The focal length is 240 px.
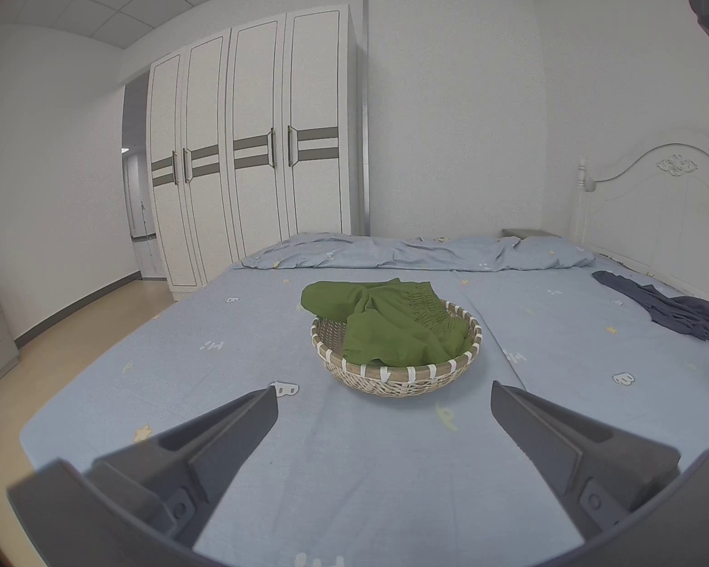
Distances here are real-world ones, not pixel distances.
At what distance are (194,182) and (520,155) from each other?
248.1 cm

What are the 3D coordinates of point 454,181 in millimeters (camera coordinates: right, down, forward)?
(773, -805, 1658)

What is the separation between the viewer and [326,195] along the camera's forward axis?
1.346 meters

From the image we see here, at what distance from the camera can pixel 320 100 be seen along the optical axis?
113.8 cm

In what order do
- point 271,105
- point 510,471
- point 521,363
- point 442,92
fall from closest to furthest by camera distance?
point 510,471 → point 521,363 → point 271,105 → point 442,92

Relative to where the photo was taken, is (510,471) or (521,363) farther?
(521,363)

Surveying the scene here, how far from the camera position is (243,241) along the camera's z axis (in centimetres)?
152.1

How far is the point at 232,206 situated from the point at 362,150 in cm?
102.3

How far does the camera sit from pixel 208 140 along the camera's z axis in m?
1.288

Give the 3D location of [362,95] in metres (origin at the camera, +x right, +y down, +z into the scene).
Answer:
(0.025, -1.416, 1.490)

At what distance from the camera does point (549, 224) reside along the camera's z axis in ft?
5.048

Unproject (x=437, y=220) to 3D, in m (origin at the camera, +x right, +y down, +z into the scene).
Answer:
(0.666, -0.506, 1.788)

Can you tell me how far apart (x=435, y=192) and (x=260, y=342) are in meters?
1.703

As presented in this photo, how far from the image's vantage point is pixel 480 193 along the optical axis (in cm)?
165.8

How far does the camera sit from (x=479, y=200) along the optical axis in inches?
66.01

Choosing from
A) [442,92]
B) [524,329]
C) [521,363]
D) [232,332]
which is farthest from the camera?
[442,92]

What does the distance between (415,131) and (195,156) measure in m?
1.591

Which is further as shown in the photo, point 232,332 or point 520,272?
point 520,272

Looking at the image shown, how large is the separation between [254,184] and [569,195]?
7.134 ft

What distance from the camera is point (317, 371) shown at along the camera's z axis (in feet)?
1.290

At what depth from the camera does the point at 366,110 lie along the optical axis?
1.532m

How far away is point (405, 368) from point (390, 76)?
2.040 metres
